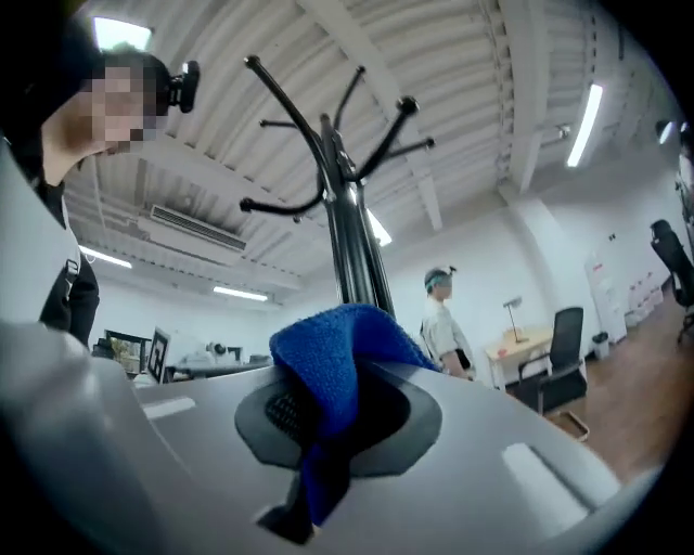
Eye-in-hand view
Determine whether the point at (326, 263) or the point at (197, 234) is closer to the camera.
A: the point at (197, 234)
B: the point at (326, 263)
A
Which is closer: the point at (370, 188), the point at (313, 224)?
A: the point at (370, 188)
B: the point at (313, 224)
A
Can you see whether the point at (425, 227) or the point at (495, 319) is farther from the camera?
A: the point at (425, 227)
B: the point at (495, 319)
A
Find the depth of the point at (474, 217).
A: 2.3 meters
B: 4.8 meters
A
